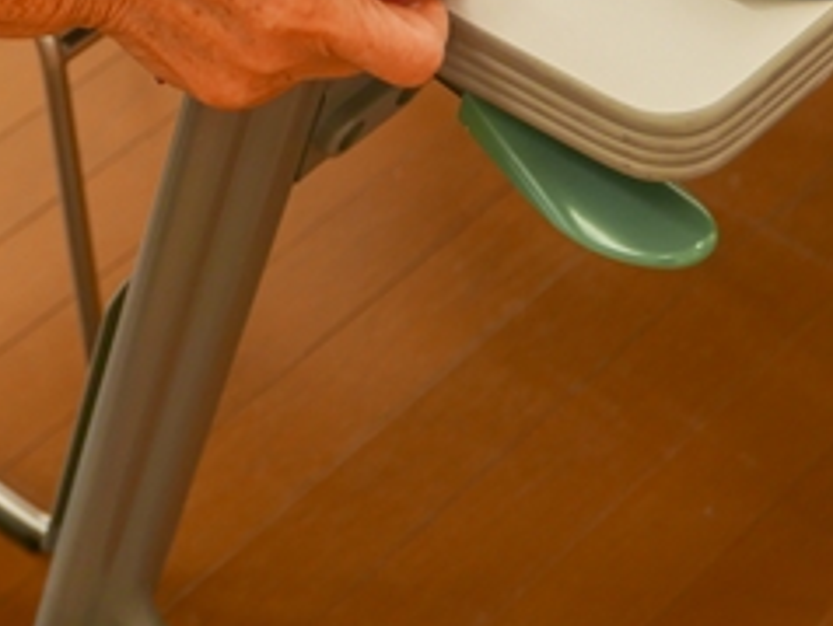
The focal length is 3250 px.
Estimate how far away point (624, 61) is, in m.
1.625
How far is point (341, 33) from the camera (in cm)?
163.1
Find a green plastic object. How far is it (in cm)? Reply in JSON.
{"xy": [596, 197], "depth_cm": 163.4}
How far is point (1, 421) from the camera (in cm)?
282.3
